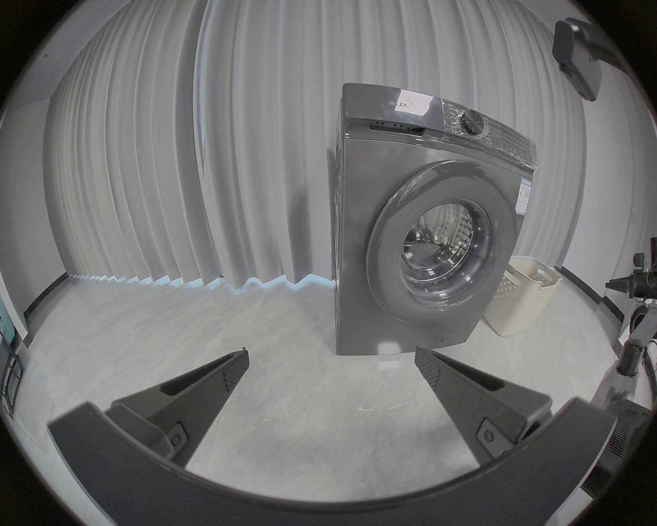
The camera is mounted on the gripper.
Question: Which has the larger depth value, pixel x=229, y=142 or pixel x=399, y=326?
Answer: pixel x=229, y=142

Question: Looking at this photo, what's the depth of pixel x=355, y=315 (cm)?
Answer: 53.1

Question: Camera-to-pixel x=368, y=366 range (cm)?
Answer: 61.5

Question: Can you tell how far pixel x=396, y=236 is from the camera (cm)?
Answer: 37.9

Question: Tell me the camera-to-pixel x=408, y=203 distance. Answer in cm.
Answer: 36.8

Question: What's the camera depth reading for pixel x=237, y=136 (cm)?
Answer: 69.5

